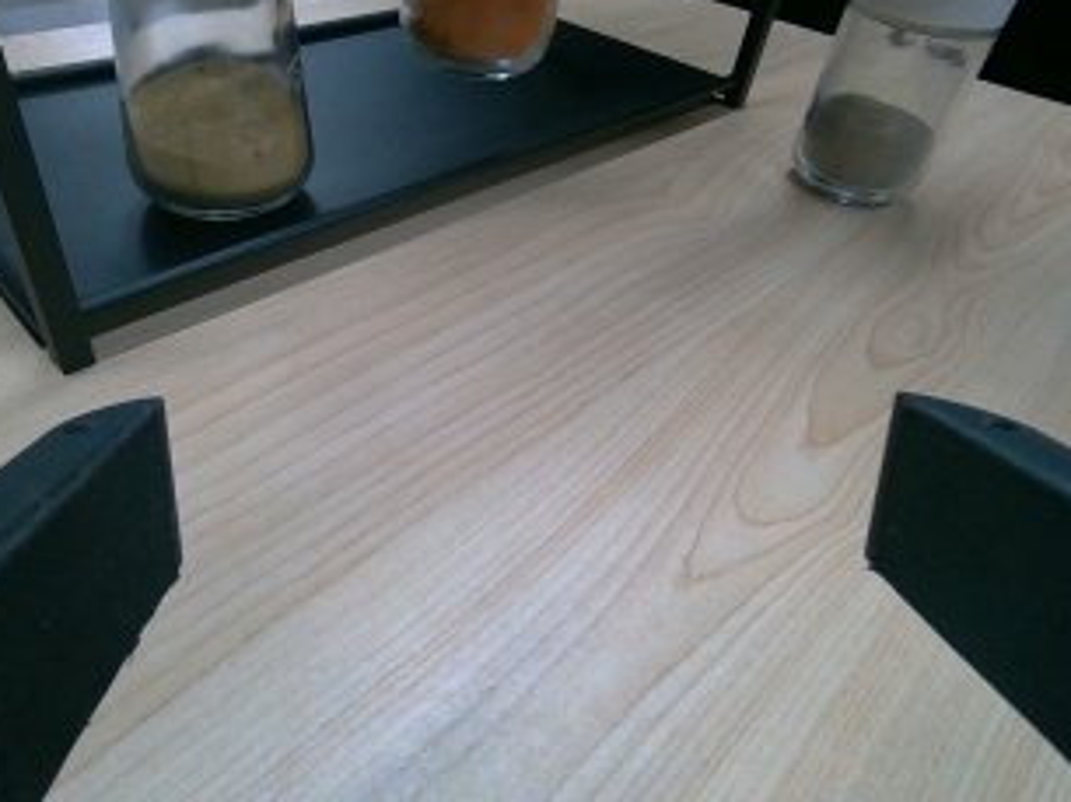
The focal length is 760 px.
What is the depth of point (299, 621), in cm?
17.2
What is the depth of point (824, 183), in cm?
35.1
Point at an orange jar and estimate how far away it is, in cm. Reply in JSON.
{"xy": [481, 12], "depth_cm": 28.5}
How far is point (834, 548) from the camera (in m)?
0.202
